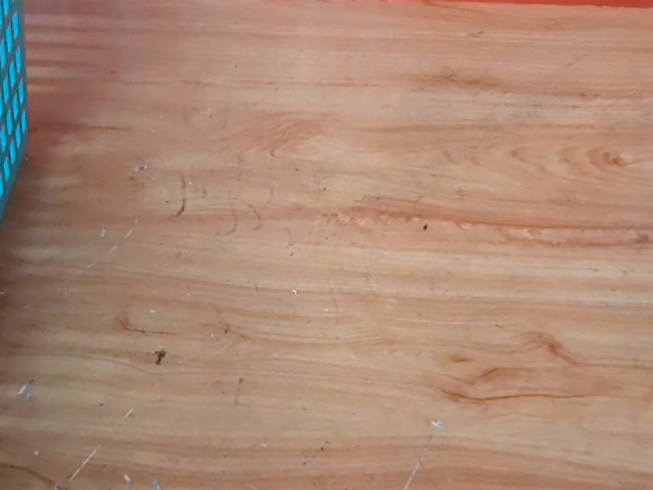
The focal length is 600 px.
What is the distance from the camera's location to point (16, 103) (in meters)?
0.25

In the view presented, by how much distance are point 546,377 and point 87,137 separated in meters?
0.23

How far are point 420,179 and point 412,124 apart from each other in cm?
4.2

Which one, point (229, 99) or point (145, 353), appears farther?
point (229, 99)

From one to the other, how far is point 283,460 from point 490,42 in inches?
11.48

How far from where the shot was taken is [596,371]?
224 mm

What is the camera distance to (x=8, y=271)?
0.23 m

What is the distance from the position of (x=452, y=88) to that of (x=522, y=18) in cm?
9.8

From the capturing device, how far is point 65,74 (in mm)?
331

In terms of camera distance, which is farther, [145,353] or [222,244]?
[222,244]

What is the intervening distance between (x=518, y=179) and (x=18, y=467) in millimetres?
242

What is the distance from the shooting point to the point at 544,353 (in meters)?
0.23

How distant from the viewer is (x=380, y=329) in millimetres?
228

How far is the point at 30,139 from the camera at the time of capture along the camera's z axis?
28.8 cm

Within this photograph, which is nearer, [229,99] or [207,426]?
[207,426]

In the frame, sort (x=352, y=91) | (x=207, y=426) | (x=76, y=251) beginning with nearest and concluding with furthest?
(x=207, y=426) → (x=76, y=251) → (x=352, y=91)

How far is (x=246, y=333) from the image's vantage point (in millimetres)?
220

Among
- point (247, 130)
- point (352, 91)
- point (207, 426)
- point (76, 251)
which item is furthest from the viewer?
point (352, 91)

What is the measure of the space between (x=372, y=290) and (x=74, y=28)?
251 mm

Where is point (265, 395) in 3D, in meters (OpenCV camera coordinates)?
(-0.022, 0.049, 0.202)

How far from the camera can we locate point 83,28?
1.212 feet

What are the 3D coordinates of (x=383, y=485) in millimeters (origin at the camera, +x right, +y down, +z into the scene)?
(17, 71, 184)

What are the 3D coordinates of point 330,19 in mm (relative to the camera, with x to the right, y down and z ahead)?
(0, -127, 397)
